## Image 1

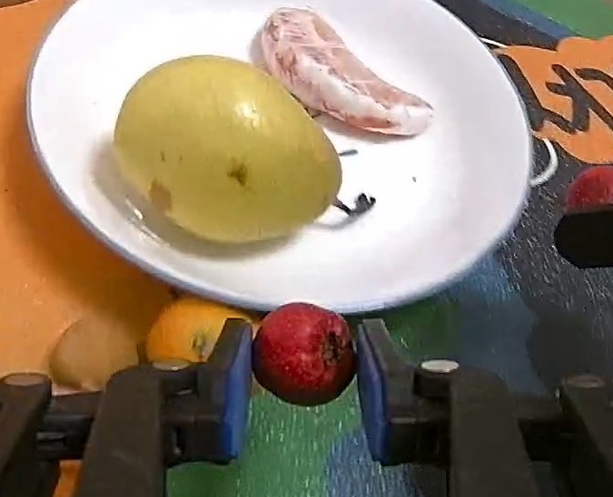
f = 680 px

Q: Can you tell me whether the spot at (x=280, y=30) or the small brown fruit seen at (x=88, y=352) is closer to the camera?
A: the small brown fruit seen at (x=88, y=352)
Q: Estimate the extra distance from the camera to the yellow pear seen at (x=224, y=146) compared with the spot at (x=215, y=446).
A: 103 mm
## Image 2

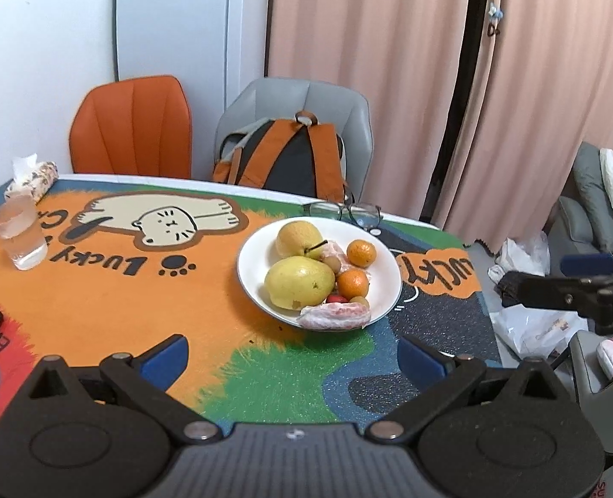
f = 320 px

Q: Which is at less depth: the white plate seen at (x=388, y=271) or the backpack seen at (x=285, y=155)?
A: the white plate
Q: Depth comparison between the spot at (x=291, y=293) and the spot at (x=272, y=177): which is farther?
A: the spot at (x=272, y=177)
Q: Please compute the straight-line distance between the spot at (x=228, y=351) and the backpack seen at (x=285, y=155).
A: 595 mm
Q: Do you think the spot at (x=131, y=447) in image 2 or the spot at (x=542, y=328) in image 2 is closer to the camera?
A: the spot at (x=131, y=447) in image 2
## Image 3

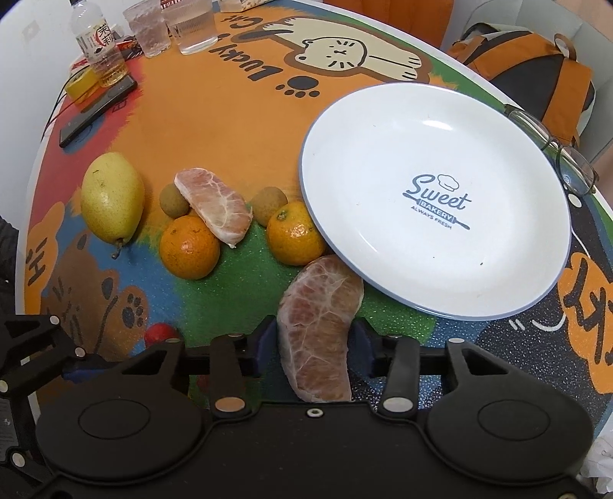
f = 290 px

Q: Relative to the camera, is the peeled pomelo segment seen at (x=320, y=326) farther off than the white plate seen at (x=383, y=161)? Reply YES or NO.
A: NO
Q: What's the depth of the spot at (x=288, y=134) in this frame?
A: 246 mm
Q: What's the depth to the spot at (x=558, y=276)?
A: 129 mm
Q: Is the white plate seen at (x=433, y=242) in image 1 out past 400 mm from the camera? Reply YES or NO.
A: NO
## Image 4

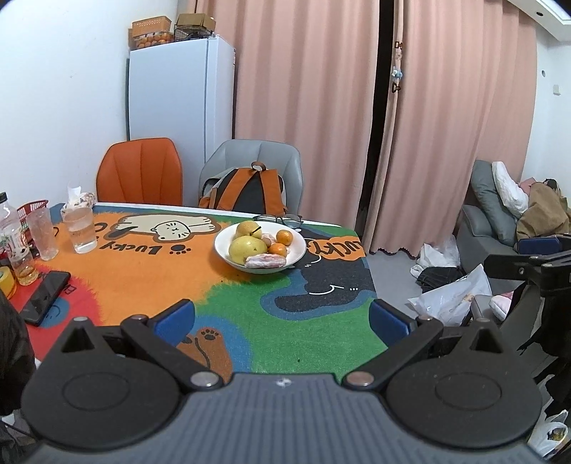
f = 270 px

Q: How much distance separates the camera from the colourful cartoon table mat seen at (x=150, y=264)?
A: 548 mm
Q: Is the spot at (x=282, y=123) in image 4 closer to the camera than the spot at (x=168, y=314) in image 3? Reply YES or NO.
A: NO
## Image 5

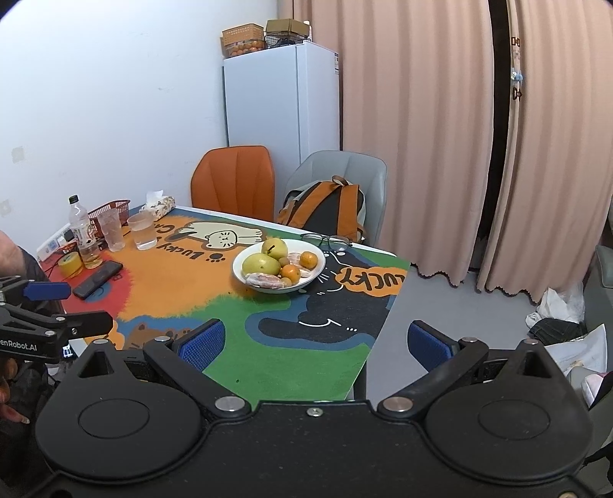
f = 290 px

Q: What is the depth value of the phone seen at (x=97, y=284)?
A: 588 mm
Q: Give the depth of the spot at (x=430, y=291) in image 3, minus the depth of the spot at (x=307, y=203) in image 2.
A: -438 mm
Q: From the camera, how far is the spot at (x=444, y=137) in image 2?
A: 1517 mm
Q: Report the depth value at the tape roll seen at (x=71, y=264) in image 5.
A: 621 mm
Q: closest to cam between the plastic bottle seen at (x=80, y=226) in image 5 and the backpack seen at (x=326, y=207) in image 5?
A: the plastic bottle
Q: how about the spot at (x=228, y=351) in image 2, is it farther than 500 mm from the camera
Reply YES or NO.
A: NO
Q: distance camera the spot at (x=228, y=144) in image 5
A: 1600 mm
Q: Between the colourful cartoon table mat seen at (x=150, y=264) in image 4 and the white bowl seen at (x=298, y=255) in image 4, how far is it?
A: 338 mm
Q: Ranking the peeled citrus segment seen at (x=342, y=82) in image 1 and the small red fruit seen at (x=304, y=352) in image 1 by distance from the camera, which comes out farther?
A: the peeled citrus segment
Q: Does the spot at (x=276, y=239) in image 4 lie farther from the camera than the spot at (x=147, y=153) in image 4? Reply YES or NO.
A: NO
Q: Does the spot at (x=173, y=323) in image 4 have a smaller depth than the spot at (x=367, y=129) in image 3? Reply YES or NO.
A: YES
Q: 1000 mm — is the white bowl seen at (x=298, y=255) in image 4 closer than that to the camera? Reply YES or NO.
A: YES
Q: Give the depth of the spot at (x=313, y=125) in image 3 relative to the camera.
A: 191 mm
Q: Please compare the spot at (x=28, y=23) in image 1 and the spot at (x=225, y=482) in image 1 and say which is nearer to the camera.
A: the spot at (x=225, y=482) in image 1
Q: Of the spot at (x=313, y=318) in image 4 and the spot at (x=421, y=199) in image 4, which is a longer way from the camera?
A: the spot at (x=421, y=199) in image 4
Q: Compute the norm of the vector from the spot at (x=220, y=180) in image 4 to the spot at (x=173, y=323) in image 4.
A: 1046 mm
